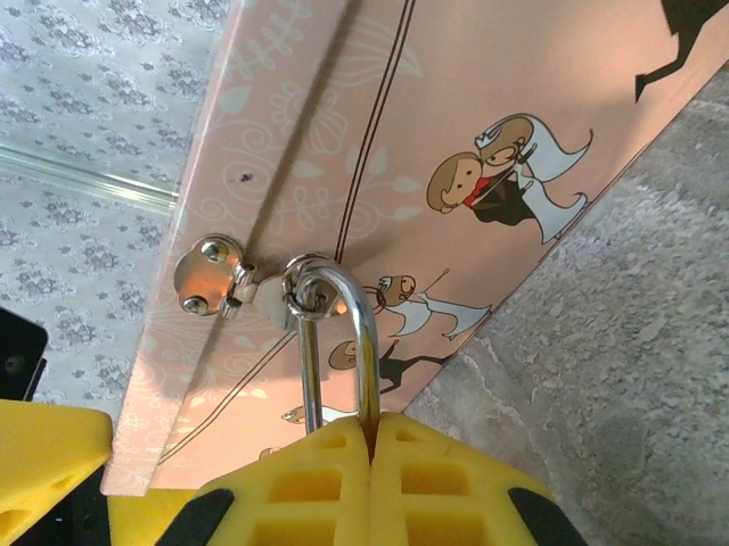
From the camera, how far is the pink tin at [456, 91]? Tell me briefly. Looks like 7.7cm.
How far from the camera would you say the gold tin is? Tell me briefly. I can't see the gold tin here.
